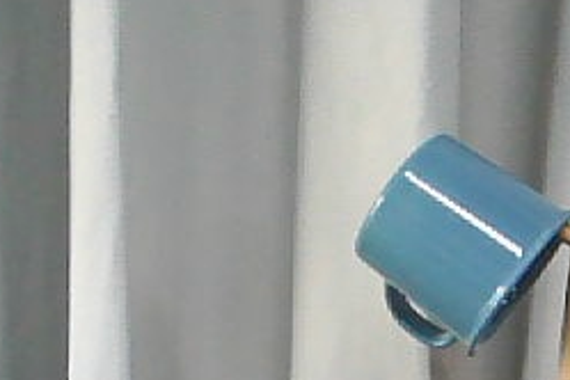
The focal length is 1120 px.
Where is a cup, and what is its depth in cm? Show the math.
Pixel: (458, 236)
Endpoints: (376, 201), (523, 293)
Apparent size = √((523 − 376)² + (293 − 201)²) = 173 px
Real size ≈ 7.1 cm
Distance = focal length × real size / apparent size = 1120 × 7.1 / 173 = 46.0 cm
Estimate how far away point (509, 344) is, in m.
0.635
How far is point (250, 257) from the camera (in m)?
0.647
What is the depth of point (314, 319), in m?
0.638
